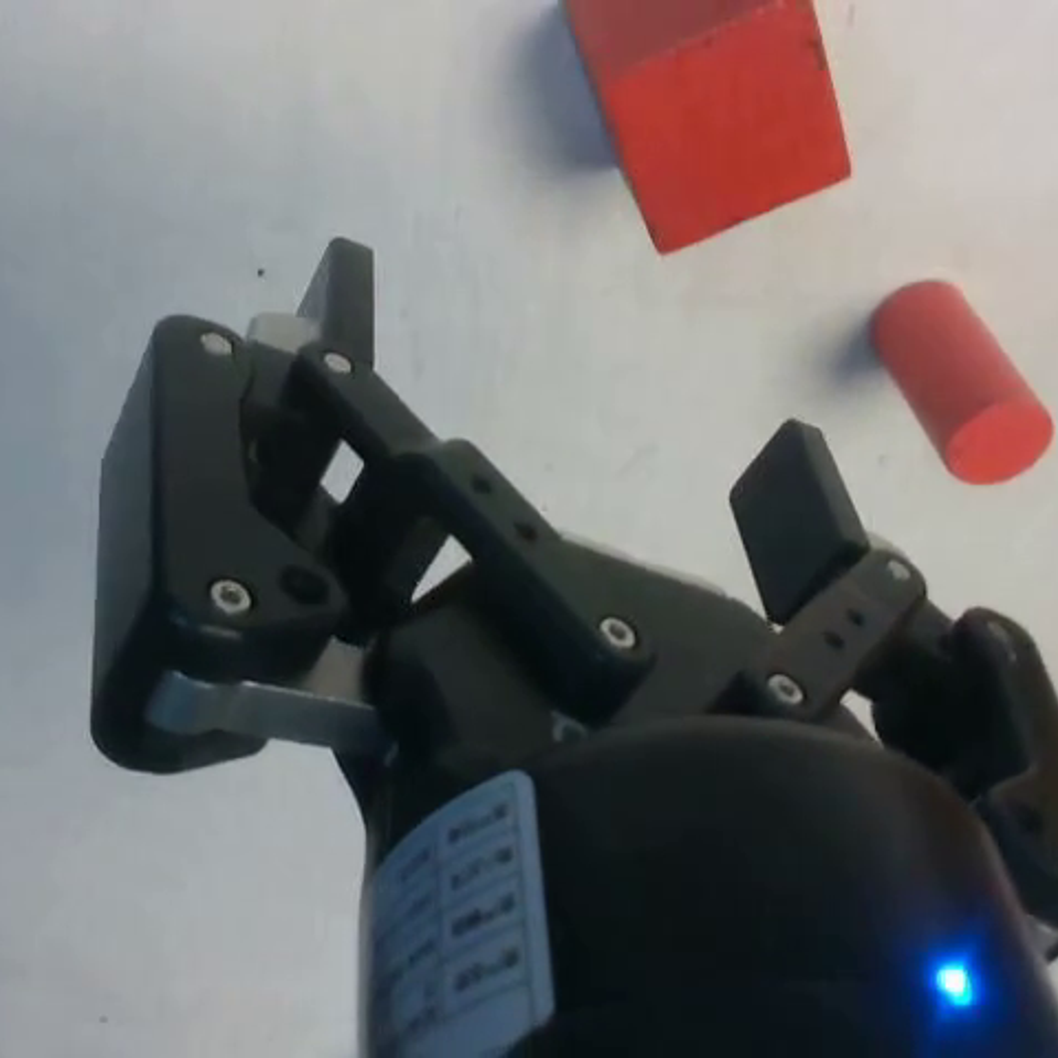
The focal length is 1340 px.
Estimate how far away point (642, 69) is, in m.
0.30
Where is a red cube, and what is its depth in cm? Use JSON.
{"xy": [706, 100], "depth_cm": 30.5}
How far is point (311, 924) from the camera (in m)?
0.60
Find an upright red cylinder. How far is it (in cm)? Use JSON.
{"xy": [959, 382], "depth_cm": 37.0}
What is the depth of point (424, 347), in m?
0.40
